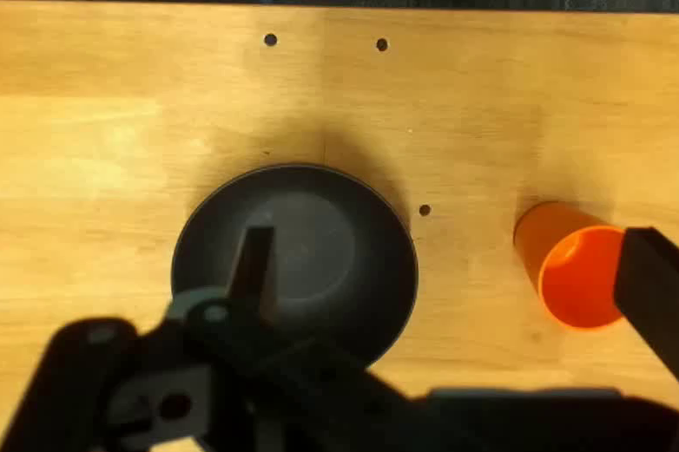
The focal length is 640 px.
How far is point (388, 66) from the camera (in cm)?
47.0
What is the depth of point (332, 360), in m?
0.09
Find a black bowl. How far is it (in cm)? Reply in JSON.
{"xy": [342, 246], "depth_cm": 50.6}
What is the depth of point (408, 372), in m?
0.54
